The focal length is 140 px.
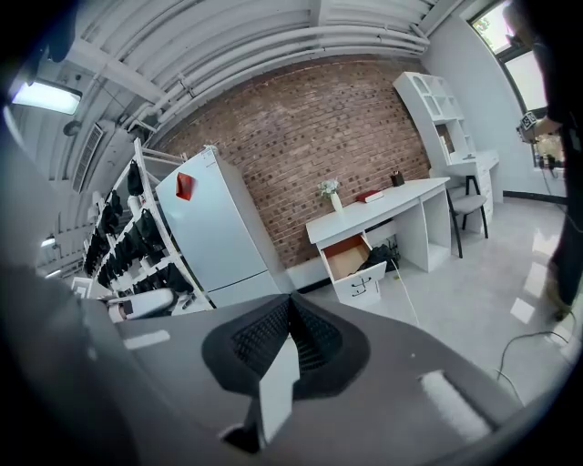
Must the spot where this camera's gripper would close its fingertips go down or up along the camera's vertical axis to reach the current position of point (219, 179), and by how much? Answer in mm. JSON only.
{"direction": "up", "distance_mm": 339}

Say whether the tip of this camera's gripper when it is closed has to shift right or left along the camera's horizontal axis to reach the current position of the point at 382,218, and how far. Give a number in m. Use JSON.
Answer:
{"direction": "right", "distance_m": 0.607}

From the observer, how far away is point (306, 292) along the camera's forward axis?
1.553m

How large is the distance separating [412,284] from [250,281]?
1.334 m

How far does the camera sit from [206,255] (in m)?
0.820

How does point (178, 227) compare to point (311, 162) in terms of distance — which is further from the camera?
point (311, 162)

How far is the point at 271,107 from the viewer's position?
118.8 cm

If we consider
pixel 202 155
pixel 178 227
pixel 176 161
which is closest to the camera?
pixel 202 155

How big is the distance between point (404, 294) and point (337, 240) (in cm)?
78.7

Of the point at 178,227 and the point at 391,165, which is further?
the point at 391,165

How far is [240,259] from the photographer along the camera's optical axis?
2.730 feet

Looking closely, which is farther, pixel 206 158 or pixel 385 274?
pixel 385 274

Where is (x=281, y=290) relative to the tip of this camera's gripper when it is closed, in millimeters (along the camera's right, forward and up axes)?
(-64, 827, -397)

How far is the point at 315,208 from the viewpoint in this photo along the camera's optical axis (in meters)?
1.402

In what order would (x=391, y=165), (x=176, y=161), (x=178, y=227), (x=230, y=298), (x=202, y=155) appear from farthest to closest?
(x=391, y=165)
(x=176, y=161)
(x=230, y=298)
(x=178, y=227)
(x=202, y=155)

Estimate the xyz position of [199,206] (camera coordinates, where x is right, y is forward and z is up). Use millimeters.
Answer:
(-577, 760, 135)

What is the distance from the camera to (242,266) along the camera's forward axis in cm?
84.0

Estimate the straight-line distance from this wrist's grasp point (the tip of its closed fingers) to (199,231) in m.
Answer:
0.902

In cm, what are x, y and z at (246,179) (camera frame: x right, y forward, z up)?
(-47.0, 134.9, 49.9)

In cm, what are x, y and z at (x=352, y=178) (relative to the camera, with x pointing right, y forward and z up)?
(62.7, 133.2, 51.3)

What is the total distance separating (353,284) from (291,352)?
2.426 feet

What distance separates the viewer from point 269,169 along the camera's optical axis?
132.7 centimetres

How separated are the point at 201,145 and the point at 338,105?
1582 millimetres

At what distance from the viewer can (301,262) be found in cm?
151.9

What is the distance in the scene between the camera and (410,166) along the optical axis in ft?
4.181

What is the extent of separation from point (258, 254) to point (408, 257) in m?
1.487

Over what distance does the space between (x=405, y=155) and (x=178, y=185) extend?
2.224 m
